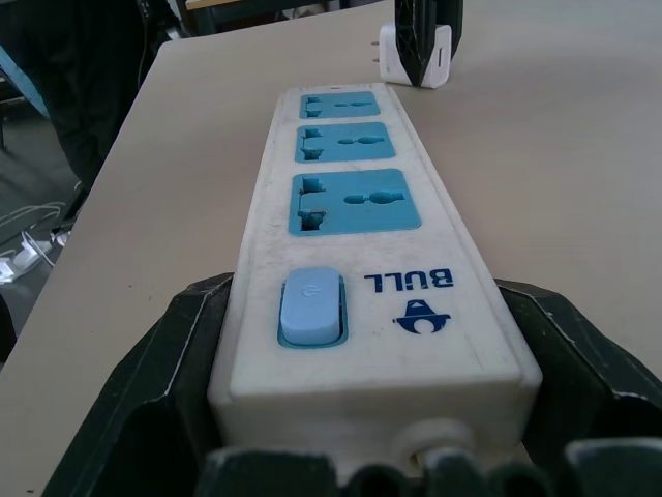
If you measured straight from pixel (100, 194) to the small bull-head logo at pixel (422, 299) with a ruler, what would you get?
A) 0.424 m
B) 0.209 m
B
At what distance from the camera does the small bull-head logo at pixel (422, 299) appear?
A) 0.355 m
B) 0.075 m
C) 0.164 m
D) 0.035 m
B
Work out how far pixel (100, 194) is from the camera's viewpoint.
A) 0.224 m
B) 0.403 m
A
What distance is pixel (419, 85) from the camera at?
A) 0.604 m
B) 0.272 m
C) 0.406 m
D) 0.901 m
B
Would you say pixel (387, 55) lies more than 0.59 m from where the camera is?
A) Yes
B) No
B
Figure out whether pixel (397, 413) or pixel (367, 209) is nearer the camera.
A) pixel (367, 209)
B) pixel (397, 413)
B
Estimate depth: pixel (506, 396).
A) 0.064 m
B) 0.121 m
A
